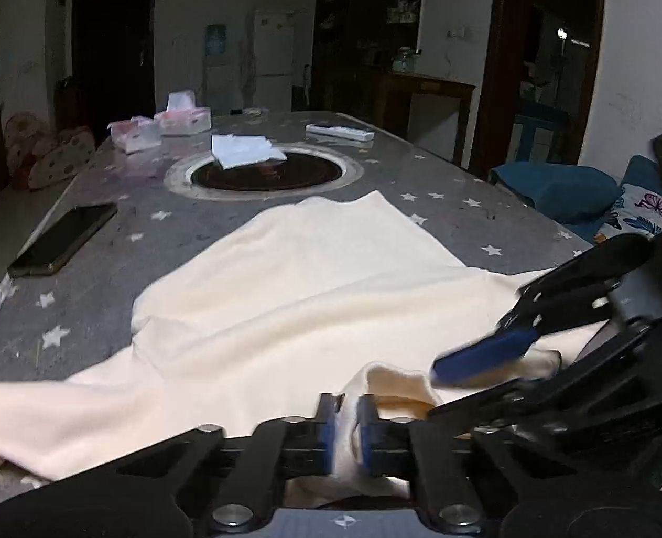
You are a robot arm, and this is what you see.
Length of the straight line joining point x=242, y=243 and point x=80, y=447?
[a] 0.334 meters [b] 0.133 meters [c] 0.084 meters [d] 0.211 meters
[d] 0.211 meters
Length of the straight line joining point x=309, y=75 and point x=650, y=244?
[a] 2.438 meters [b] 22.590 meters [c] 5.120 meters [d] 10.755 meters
[c] 5.120 meters
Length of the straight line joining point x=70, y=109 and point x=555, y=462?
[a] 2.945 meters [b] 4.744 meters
[b] 4.744 meters
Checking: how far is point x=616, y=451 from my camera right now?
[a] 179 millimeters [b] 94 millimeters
[b] 94 millimeters
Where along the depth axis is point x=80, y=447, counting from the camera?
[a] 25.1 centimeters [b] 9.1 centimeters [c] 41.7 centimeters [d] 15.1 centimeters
[d] 15.1 centimeters
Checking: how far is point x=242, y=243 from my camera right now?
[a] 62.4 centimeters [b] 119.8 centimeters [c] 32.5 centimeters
[c] 32.5 centimeters
